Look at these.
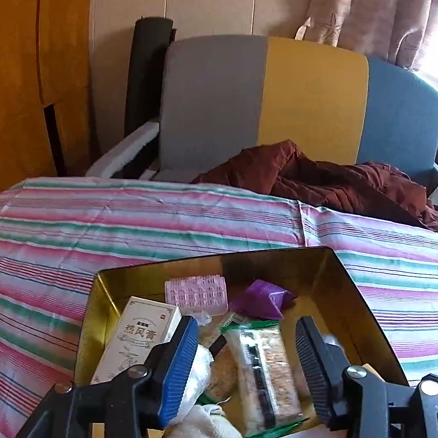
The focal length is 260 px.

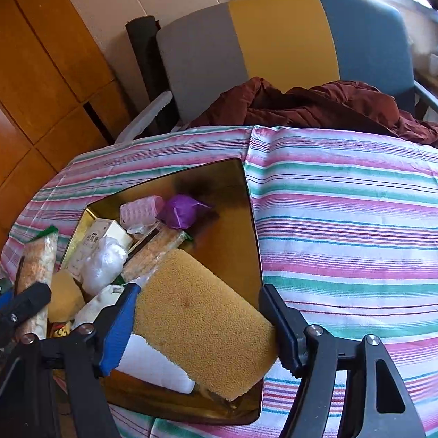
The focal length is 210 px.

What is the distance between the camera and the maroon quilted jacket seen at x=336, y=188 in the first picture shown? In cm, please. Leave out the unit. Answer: 54.3
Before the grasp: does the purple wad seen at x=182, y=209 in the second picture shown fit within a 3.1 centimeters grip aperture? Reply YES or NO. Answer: NO
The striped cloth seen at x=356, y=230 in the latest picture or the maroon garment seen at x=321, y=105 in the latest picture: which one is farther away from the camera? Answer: maroon garment
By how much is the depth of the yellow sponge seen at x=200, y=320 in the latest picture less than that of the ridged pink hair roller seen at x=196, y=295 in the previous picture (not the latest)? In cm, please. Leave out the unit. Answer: 17.1
